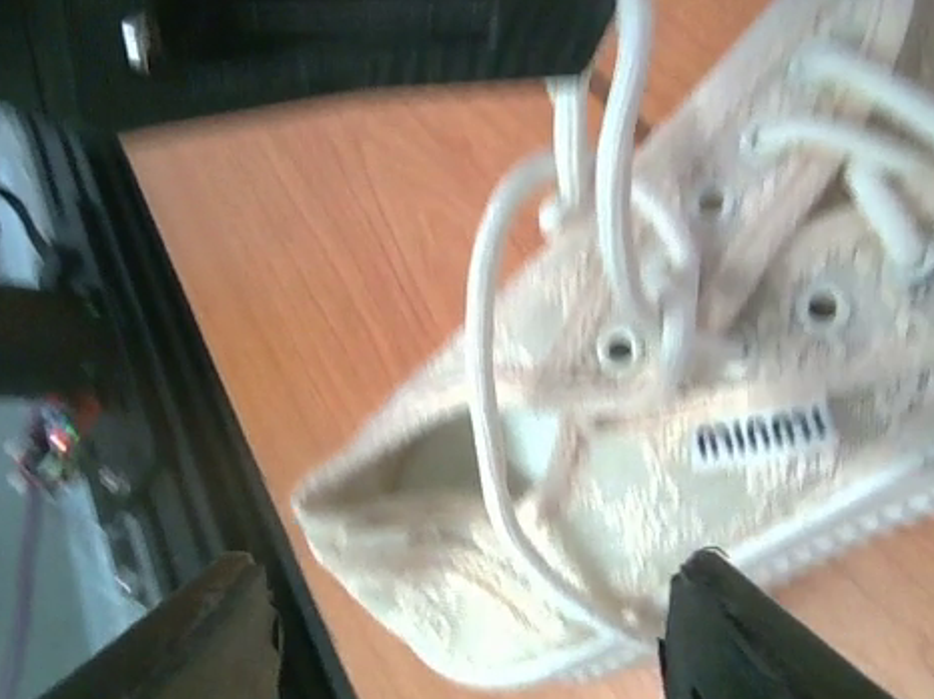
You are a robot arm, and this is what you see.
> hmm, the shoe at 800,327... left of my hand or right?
right
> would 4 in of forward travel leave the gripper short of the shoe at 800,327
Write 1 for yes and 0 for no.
0
